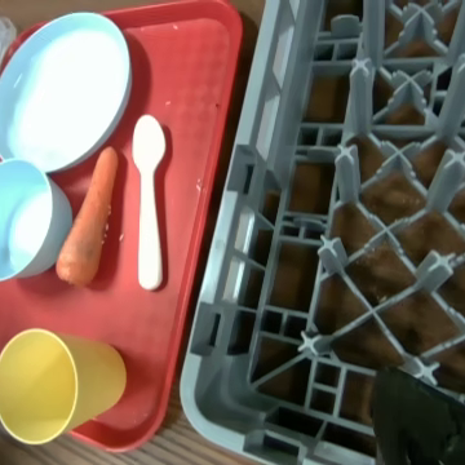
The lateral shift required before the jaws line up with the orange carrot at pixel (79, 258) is 8.1cm left.
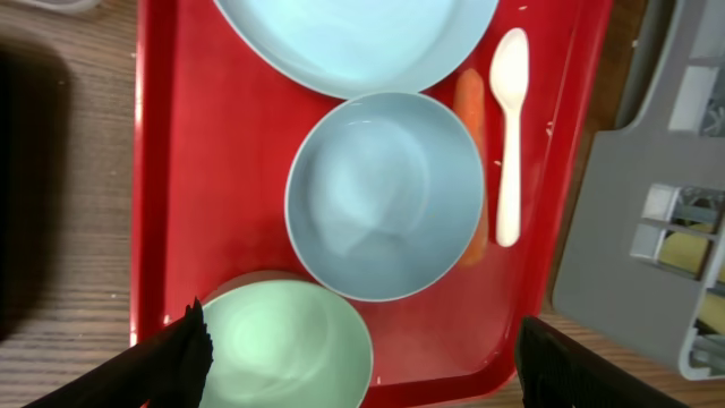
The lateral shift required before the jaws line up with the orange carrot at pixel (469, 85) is 7.0cm right.
